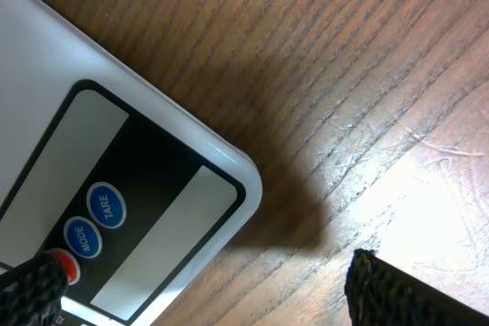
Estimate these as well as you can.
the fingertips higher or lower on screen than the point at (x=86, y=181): lower
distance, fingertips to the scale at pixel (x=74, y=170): 50mm
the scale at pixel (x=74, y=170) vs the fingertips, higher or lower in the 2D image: higher
